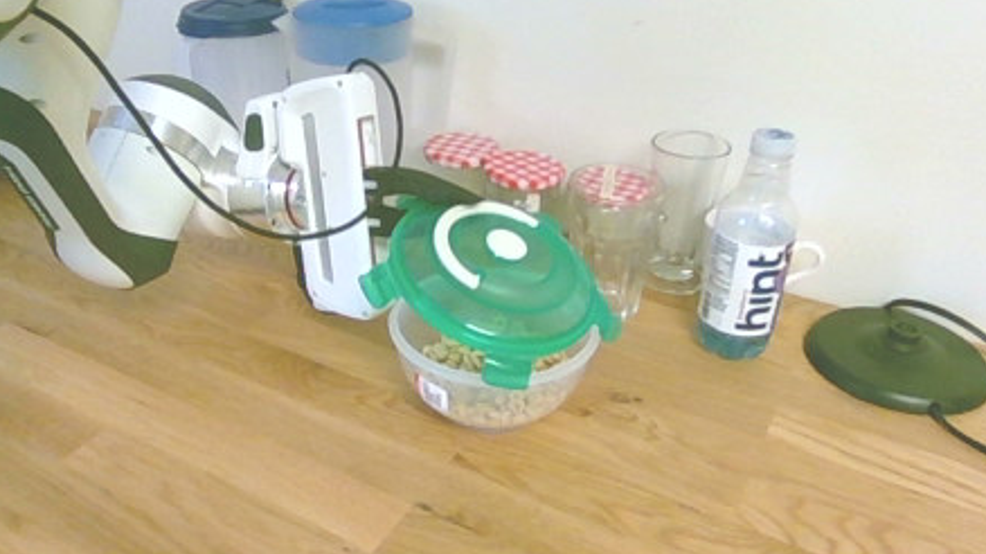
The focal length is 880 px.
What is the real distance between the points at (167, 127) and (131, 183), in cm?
5.4
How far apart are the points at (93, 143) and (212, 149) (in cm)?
9.5
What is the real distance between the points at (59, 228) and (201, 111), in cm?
15.2
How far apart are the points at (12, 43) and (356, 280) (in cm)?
31.7
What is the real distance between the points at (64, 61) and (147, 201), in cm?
15.7
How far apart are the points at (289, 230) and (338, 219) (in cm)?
5.6
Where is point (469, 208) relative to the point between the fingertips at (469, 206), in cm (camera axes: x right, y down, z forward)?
0.0, 0.2, 0.1
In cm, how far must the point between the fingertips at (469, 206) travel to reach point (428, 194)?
3.2
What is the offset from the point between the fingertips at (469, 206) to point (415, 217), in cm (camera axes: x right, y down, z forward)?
-4.1, 0.7, 1.9
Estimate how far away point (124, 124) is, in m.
0.696
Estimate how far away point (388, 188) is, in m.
0.689
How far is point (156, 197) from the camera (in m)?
0.696
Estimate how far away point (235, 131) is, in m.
0.771
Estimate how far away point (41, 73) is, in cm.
54.0
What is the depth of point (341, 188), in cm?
70.8
